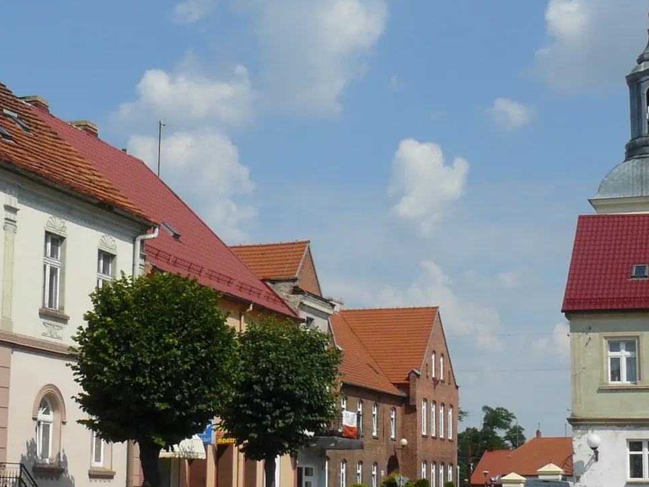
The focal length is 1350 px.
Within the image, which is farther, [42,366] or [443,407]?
[443,407]

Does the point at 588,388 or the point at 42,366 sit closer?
the point at 42,366

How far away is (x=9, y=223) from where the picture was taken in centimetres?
2770

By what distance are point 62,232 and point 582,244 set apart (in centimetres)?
2370

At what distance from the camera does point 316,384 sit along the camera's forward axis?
34815 mm

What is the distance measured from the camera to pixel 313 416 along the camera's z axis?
1371 inches

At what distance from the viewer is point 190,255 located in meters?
42.3

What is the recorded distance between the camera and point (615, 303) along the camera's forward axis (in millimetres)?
45609

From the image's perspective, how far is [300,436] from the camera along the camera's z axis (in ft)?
115

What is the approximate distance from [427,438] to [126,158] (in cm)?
2923

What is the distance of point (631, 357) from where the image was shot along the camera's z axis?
149 feet

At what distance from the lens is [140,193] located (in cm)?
4359

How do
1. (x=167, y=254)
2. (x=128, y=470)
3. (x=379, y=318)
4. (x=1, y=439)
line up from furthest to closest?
1. (x=379, y=318)
2. (x=167, y=254)
3. (x=128, y=470)
4. (x=1, y=439)

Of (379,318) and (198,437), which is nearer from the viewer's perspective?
(198,437)

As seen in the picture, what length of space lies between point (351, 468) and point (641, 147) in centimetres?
2951

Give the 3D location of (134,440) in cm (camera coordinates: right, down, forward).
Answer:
(-371, 383, 2629)

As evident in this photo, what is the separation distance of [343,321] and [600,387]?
23755 mm

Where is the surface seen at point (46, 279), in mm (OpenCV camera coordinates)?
(-6128, 797, 29421)

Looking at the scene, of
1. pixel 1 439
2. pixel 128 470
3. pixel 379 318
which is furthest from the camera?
pixel 379 318

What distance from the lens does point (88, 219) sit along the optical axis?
31.1 m

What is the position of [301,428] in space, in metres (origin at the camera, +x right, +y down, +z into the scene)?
(-0.61, 4.71, 34.87)

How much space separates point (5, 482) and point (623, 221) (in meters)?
28.5

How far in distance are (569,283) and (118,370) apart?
2465 cm
